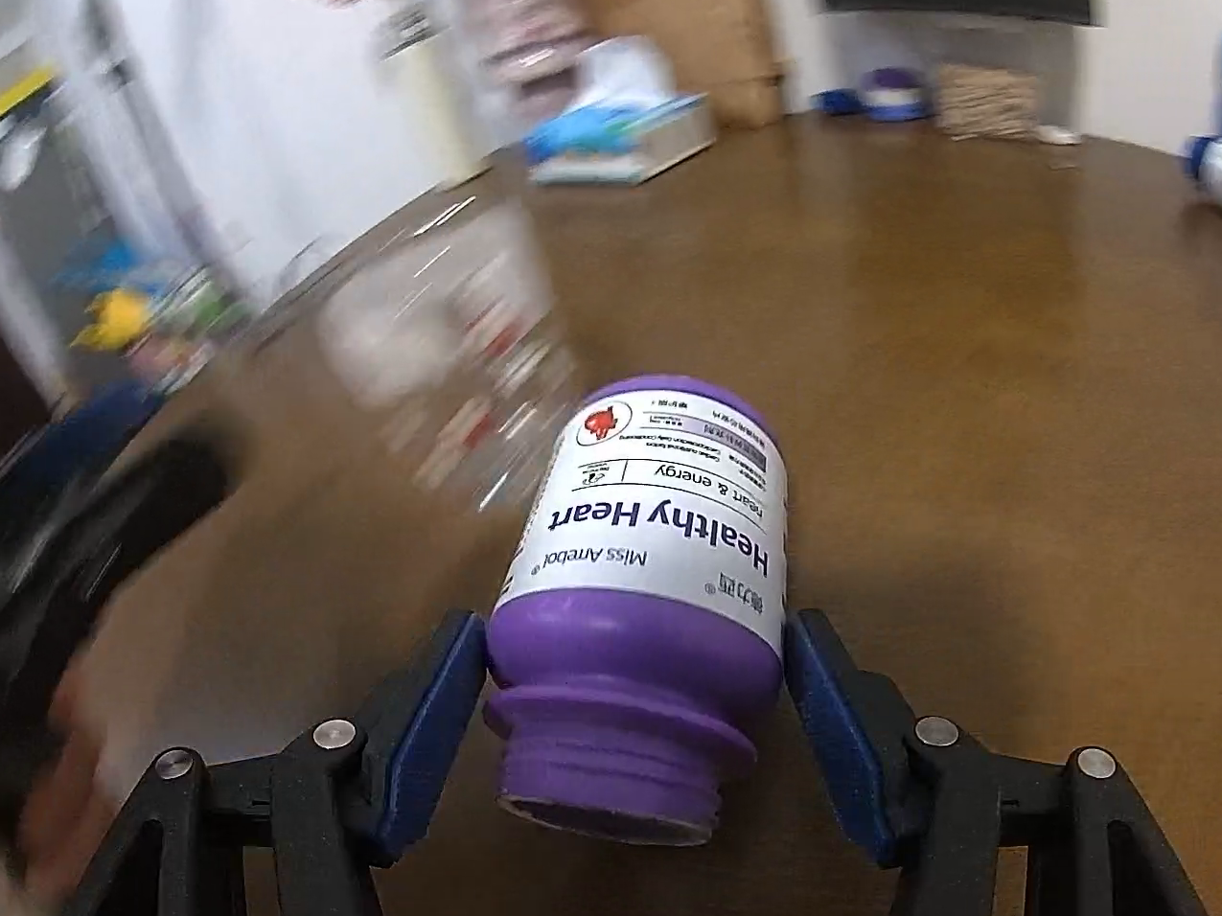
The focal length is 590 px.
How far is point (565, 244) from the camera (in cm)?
38.7
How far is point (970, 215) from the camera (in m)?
0.301
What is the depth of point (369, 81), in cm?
77.9
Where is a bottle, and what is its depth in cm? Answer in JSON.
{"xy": [635, 626], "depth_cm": 9.4}
